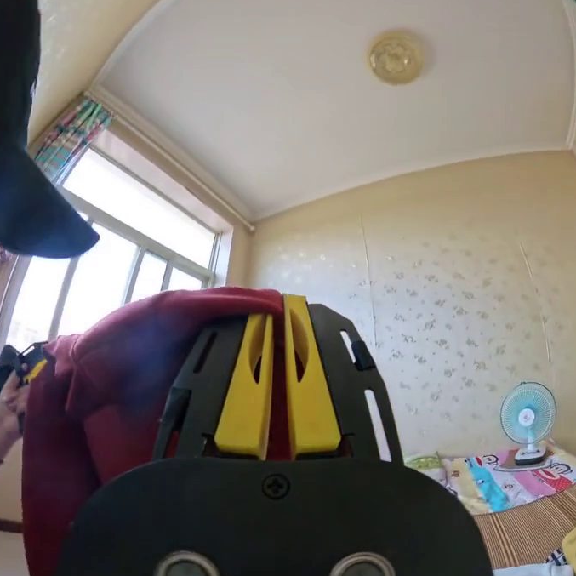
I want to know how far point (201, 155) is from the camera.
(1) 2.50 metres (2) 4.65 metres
(1)
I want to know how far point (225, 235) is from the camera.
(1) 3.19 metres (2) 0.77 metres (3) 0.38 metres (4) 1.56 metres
(1)
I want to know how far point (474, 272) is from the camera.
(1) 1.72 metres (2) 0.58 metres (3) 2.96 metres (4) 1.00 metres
(1)
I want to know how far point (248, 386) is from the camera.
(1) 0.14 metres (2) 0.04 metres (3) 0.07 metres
(3)
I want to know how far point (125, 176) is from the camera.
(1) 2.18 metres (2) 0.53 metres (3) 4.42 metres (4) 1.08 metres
(1)
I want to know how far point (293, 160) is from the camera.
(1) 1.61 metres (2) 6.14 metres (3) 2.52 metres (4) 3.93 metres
(3)
